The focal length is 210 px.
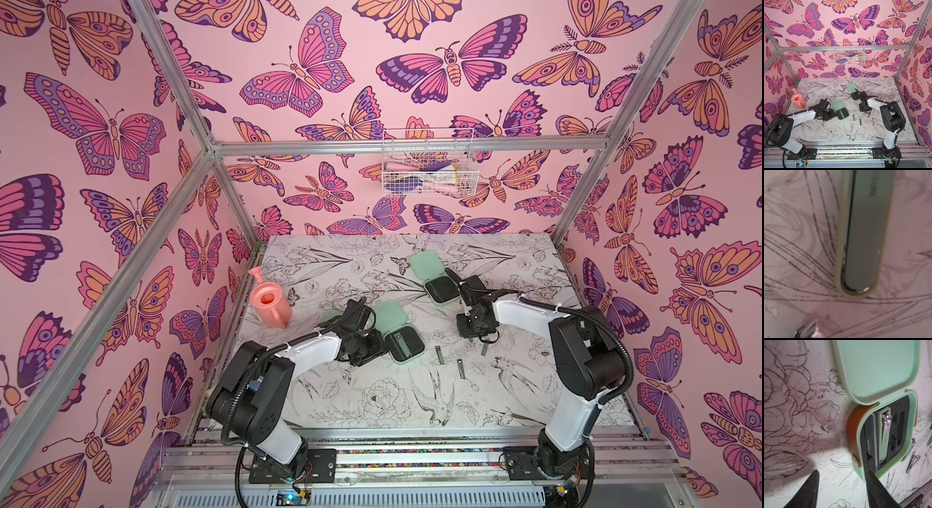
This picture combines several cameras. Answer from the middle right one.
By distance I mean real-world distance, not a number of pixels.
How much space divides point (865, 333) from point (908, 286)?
28 mm

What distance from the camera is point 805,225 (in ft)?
0.275

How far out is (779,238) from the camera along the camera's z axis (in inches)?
3.23

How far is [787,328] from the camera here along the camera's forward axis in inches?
3.52

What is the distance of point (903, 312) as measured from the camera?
0.101 m

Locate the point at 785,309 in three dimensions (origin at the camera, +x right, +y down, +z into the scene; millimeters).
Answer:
(-28, 23, 88)

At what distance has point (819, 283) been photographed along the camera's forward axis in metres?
0.090

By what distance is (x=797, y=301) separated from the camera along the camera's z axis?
0.088 meters

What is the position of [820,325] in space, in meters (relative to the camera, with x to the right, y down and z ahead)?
(-0.013, 0.031, 0.093)

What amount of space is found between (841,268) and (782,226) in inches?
1.14

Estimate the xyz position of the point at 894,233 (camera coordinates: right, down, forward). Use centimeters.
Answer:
(1.8, -0.8, 9.4)

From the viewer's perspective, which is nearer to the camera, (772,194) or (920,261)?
(772,194)

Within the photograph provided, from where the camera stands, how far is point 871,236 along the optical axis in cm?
8.2

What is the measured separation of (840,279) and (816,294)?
1.3 cm

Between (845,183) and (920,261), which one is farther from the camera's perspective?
(920,261)

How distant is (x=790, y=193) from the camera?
0.264 ft

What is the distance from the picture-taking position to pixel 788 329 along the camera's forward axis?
0.294ft

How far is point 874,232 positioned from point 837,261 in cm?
1.8

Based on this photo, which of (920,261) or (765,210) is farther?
(920,261)
